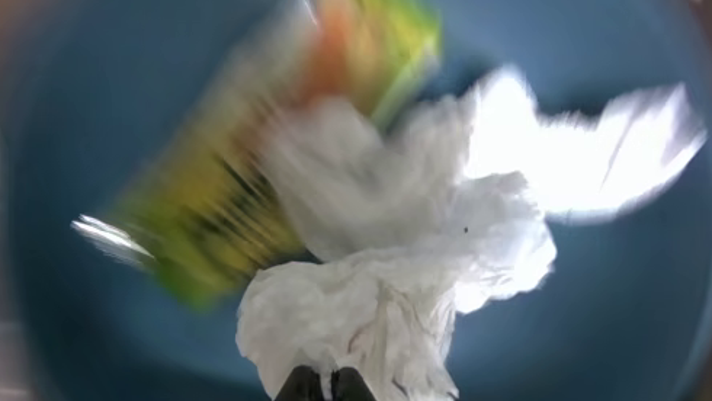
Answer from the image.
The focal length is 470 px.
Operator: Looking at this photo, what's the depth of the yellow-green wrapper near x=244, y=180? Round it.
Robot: about 0.15m
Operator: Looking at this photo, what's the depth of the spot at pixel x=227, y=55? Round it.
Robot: about 0.16m
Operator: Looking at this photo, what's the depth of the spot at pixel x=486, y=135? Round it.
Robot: about 0.15m
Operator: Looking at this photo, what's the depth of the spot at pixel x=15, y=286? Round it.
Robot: about 0.12m
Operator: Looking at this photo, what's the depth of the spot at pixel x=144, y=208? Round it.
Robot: about 0.14m
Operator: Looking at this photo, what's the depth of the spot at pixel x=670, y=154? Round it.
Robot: about 0.14m
